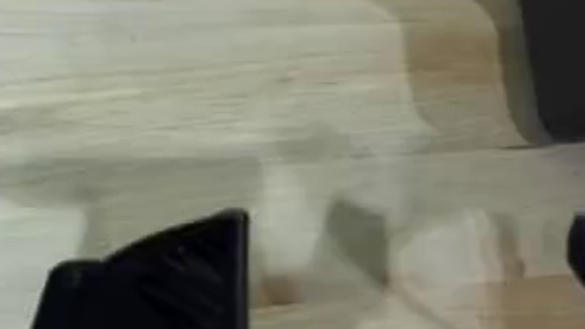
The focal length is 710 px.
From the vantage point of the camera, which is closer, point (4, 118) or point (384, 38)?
point (4, 118)

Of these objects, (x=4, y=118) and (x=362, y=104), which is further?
(x=362, y=104)

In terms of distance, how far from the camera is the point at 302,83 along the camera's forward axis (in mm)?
479

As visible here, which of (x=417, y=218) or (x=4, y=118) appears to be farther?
(x=417, y=218)

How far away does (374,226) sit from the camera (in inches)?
18.87

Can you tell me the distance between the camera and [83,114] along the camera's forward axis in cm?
44.0

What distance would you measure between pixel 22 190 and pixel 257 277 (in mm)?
155

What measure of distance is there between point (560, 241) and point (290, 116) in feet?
0.695

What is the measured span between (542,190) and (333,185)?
15.4cm

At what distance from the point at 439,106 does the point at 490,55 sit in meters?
0.055

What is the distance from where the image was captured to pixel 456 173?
19.64 inches

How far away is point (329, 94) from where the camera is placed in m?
0.483

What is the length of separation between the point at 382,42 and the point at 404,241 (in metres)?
0.137

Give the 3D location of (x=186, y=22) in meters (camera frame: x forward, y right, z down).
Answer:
(0.464, -0.069, -0.092)

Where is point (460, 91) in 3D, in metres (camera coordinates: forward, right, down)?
(0.508, 0.117, -0.051)

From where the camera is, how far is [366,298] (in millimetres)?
472

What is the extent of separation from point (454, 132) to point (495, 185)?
0.154ft

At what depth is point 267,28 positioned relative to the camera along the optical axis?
18.80 inches

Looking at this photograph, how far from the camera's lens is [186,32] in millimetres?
463

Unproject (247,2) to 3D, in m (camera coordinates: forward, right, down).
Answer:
(0.476, -0.030, -0.107)

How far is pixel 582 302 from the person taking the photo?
510mm
